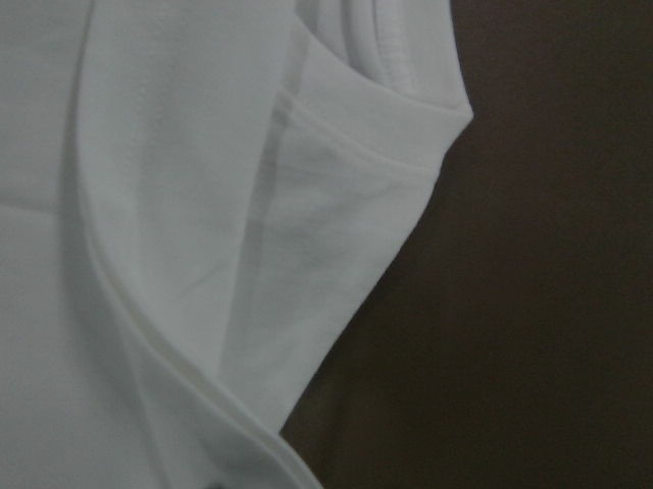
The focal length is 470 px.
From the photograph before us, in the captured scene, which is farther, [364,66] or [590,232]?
[590,232]

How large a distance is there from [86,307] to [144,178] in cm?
4.1

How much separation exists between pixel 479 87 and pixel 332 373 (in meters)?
0.114

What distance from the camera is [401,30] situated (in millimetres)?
157

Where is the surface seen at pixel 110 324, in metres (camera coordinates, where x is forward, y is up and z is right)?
(0.138, -0.024, -0.064)

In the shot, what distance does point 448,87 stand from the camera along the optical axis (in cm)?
16.3

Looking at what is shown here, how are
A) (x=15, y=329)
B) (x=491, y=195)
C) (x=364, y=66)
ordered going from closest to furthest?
(x=15, y=329) < (x=364, y=66) < (x=491, y=195)

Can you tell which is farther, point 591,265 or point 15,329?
point 591,265

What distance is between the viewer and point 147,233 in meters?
0.139

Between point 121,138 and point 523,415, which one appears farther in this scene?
point 523,415

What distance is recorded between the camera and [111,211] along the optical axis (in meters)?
0.136

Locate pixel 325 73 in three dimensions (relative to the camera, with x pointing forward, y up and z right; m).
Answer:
(0.150, 0.054, -0.001)

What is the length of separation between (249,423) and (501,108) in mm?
141

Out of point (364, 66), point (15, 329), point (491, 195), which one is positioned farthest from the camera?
point (491, 195)

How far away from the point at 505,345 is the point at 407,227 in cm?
6.4

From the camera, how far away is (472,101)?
6.67 inches

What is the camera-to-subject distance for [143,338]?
0.139 meters

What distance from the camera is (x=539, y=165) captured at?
0.180 meters

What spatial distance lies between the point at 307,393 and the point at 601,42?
17.4 centimetres

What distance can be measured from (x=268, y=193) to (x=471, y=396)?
109mm

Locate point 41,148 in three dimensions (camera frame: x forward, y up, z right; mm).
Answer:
(129, 26, -79)

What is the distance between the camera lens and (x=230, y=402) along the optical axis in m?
0.149

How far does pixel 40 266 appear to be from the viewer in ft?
0.433
